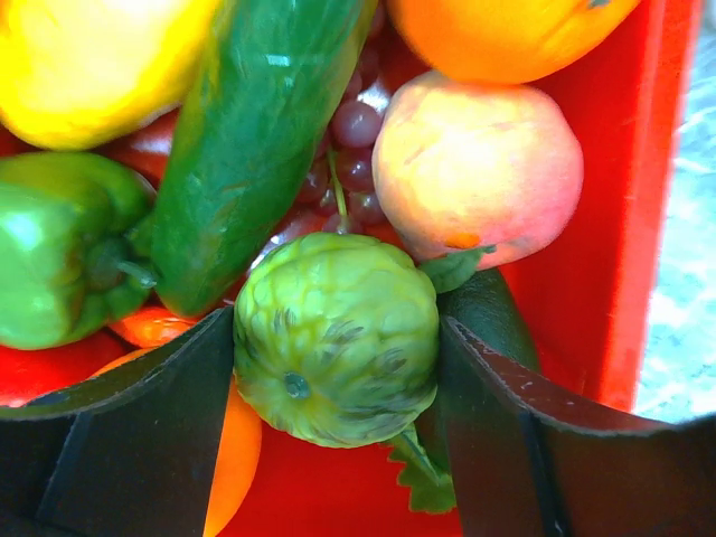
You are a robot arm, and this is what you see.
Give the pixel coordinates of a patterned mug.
I can't find the patterned mug in this picture.
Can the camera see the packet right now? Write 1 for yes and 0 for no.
0
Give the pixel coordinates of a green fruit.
(x=336, y=336)
